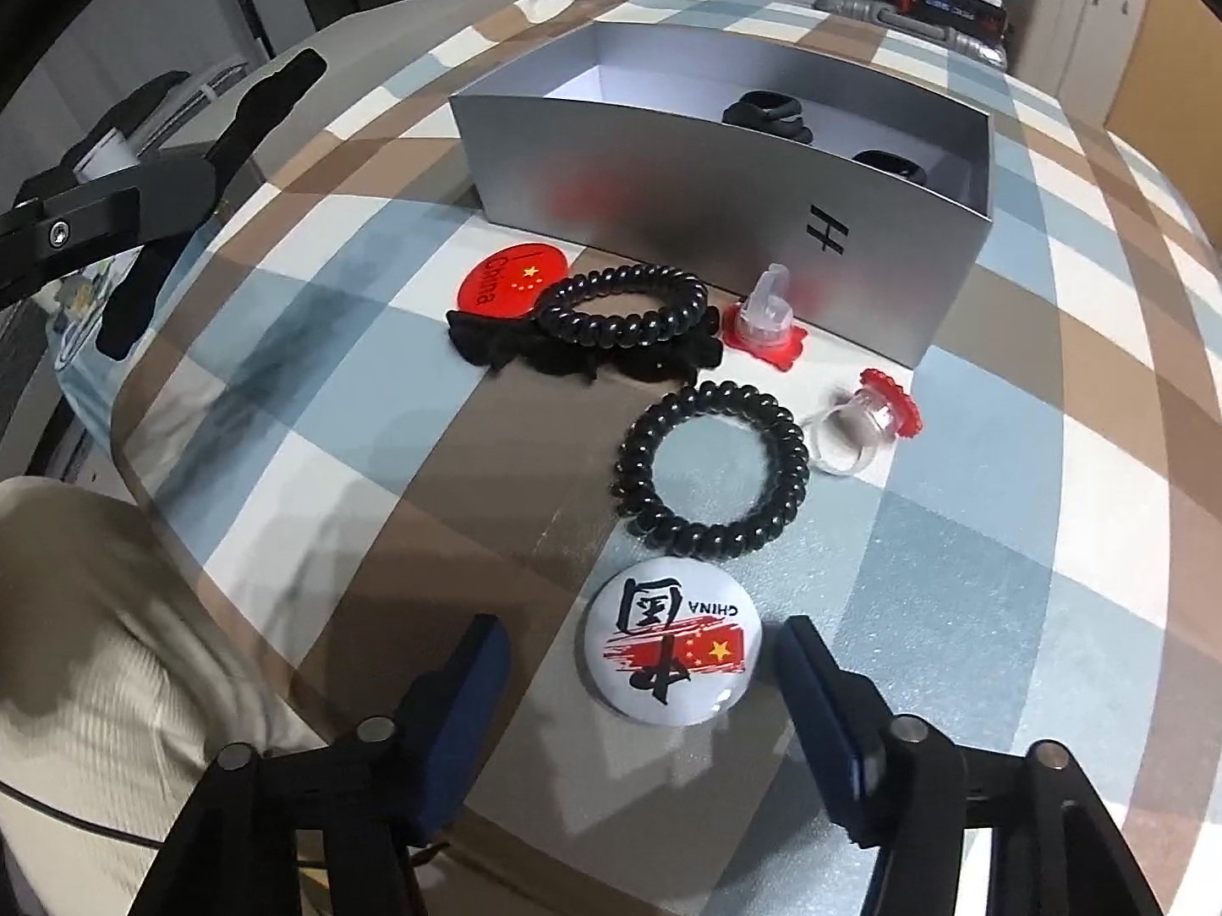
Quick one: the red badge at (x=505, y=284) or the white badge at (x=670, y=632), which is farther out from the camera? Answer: red badge
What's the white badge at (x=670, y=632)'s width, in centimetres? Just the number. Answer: 4.2
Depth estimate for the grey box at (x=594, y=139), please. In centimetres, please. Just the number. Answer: 13.5
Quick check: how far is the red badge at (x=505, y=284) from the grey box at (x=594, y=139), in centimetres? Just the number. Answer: 6.0
